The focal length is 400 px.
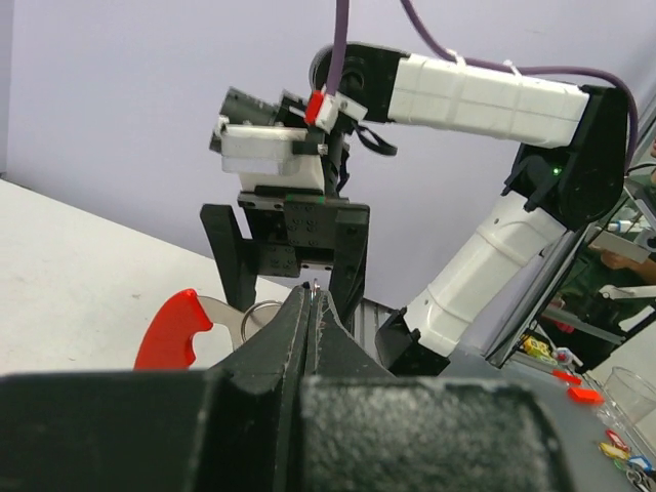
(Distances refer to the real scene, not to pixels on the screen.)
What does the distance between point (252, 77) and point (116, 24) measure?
0.806ft

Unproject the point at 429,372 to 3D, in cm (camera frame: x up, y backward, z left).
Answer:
(-14.3, -47.1, -12.2)

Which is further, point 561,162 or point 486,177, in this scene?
point 486,177

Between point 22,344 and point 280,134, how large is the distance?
412 millimetres

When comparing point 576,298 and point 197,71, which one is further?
point 576,298

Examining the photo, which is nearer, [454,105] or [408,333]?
[454,105]

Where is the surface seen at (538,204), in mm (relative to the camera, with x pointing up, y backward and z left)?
(45, -395, -210)

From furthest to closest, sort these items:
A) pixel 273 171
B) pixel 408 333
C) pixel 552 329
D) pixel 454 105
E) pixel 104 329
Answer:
pixel 552 329
pixel 104 329
pixel 408 333
pixel 454 105
pixel 273 171

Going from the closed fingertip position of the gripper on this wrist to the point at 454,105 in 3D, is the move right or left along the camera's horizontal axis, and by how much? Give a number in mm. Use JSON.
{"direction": "right", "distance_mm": 113}

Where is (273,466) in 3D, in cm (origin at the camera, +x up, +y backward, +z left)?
(-3.2, -5.8, 0.8)

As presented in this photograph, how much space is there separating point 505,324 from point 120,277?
69.2cm

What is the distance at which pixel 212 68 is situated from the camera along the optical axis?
0.682 m

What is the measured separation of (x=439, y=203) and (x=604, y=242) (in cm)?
33.6

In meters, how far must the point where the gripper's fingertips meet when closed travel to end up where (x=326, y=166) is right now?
0.196

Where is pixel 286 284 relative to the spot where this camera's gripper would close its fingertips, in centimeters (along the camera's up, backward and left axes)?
(-5.0, -65.8, 7.4)

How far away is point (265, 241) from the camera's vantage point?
31.9cm

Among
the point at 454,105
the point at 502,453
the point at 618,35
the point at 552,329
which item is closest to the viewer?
the point at 502,453

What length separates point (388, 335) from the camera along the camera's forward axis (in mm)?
498

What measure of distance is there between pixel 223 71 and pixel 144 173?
24.9 cm

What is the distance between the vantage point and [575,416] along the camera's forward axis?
0.733 metres

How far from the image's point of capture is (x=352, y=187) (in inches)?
29.17

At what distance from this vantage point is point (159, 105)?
2.344 ft

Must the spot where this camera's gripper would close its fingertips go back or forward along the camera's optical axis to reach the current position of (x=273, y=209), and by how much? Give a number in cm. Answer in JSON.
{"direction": "forward", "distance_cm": 14.2}

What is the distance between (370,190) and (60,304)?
1.683 ft

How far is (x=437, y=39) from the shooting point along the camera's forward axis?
0.608 metres

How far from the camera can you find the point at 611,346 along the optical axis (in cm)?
130.5

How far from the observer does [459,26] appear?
598 millimetres
